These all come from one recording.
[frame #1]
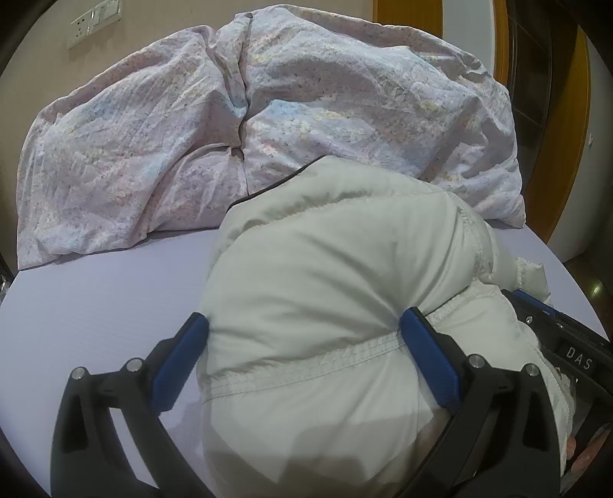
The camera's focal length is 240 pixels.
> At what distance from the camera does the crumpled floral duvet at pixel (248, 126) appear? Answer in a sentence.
As far as I can tell, the crumpled floral duvet at pixel (248, 126) is 29.6 cm from the camera.
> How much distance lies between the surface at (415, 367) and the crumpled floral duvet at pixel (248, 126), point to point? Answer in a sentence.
The straight-line distance between the surface at (415, 367) and the crumpled floral duvet at pixel (248, 126) is 33.5 cm.
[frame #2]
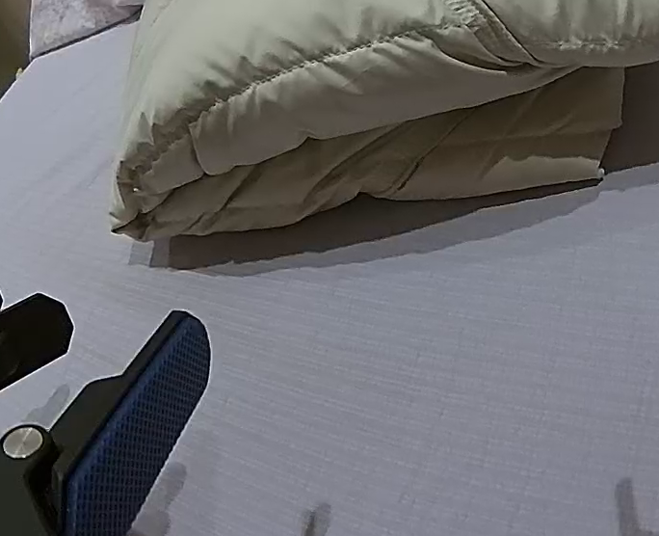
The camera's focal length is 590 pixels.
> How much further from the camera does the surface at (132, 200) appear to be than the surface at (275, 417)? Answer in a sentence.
Depth-wise, the surface at (132, 200) exceeds the surface at (275, 417) by 4.3 cm.
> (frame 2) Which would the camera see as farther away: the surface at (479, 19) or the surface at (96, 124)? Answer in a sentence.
Checking the surface at (479, 19) against the surface at (96, 124), the farther from the camera turns out to be the surface at (96, 124).
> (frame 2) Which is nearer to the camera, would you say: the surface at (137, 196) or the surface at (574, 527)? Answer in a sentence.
Comparing the surface at (137, 196) with the surface at (574, 527), the nearer to the camera is the surface at (574, 527).
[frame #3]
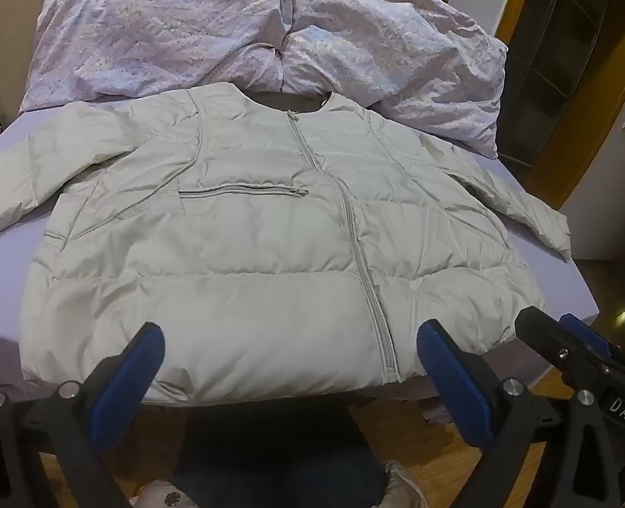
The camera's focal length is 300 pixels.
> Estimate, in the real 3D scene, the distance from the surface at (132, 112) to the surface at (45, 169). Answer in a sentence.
The estimated distance from the surface at (45, 169) to the surface at (132, 112) is 17.8 cm.
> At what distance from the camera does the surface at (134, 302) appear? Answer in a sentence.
From where the picture was taken, the surface at (134, 302) is about 19.2 cm away.
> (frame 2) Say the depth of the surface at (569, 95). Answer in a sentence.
The surface at (569, 95) has a depth from the camera of 23.4 cm.
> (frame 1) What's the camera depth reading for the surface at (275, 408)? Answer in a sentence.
Seen from the camera, the surface at (275, 408) lies at a depth of 8.4 cm.
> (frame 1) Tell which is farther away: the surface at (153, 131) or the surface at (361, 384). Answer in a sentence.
As for the surface at (153, 131) and the surface at (361, 384), the farther away is the surface at (153, 131).
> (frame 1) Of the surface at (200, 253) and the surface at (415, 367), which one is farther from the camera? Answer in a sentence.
Comparing the surface at (200, 253) and the surface at (415, 367), the more distant object is the surface at (200, 253).
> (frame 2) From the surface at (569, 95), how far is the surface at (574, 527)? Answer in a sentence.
distance from the surface at (569, 95) to the surface at (574, 527) is roughly 17.7 cm
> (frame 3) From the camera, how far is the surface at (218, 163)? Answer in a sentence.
The surface at (218, 163) appears at a camera distance of 30.3 cm.
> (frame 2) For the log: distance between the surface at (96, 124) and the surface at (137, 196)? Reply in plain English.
Straight-line distance, the surface at (96, 124) to the surface at (137, 196): 22.8 cm.
